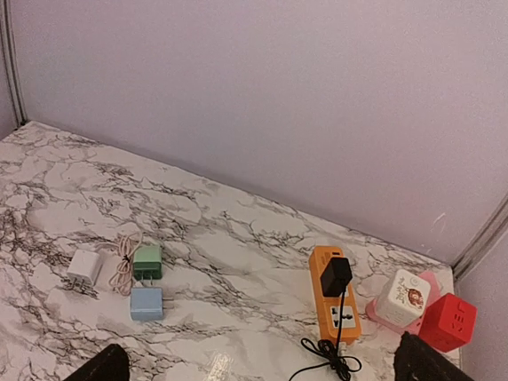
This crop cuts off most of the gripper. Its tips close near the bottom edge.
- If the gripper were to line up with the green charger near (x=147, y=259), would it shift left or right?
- Left
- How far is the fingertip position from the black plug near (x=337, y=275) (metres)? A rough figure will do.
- 0.31 metres
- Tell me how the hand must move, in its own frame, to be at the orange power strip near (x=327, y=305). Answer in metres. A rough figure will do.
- 0.10 metres to the right / 0.21 metres down / 0.24 metres forward
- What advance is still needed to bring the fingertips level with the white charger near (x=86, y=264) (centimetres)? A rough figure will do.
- 25 centimetres
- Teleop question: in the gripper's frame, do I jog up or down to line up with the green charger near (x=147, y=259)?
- Down
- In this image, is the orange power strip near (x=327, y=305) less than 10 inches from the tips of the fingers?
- Nope
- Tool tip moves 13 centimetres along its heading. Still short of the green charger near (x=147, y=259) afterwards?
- Yep
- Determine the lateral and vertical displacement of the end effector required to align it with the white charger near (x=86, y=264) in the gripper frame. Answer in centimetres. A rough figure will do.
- 24 centimetres to the left / 15 centimetres down
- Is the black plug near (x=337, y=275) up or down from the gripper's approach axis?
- Down
